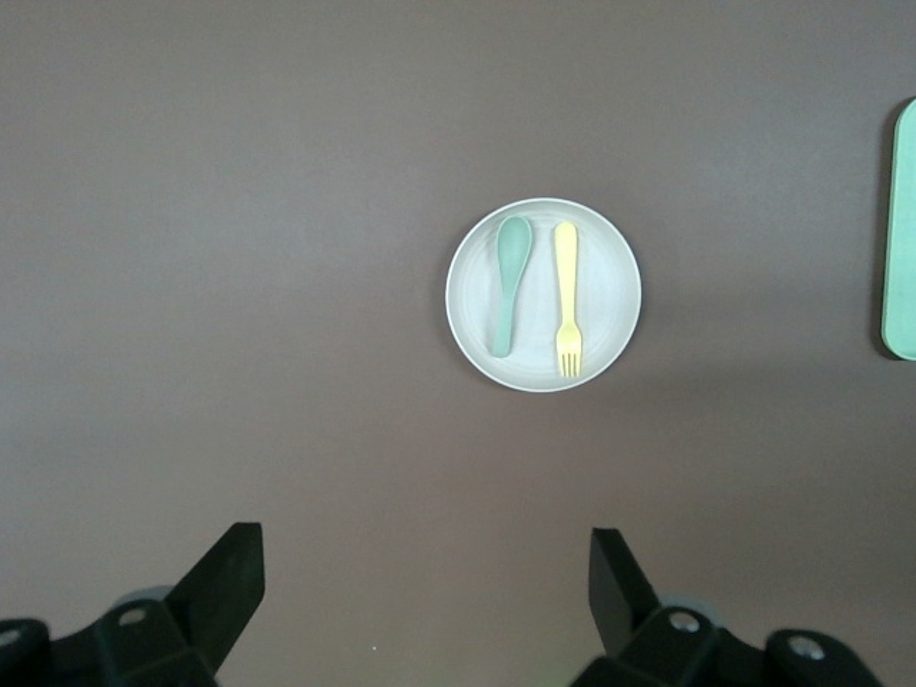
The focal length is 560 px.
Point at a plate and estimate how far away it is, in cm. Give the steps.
Location: (608, 289)
Opposite edges: (445, 294), (640, 294)
Apparent size = 640 - 445 = 195 px
Real size: about 20.1 cm
Depth = focal length * real size / apparent size = 560 * 20.1 / 195 = 57.7 cm
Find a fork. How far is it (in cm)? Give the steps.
Location: (564, 235)
Opposite edges: (567, 222), (569, 377)
Apparent size = sqrt((569 - 567)^2 + (377 - 222)^2) = 155 px
Real size: about 16.1 cm
Depth = focal length * real size / apparent size = 560 * 16.1 / 155 = 58.2 cm
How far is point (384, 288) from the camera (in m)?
0.599
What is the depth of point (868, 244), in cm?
56.5
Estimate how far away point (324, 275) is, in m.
0.599
